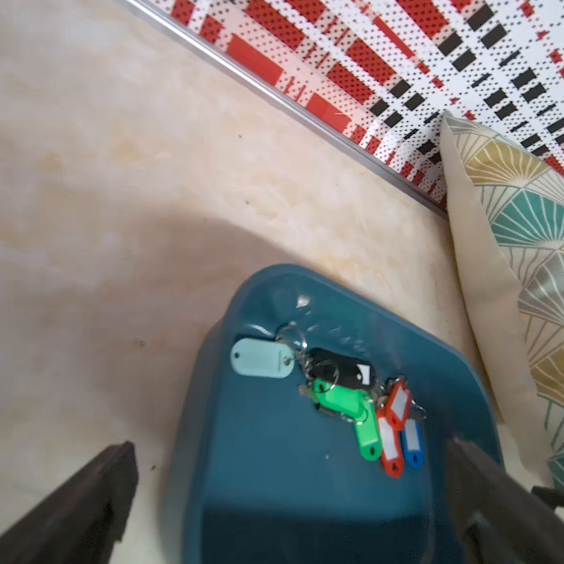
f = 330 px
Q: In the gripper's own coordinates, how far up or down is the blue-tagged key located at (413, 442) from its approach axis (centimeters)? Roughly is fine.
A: Down 16 centimeters.
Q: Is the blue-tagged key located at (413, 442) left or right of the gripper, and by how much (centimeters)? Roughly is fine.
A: Right 11 centimeters.
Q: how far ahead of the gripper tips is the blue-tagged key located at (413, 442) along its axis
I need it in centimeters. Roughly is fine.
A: Around 13 centimeters.
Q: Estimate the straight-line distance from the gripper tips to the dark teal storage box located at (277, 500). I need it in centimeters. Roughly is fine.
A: Around 14 centimeters.
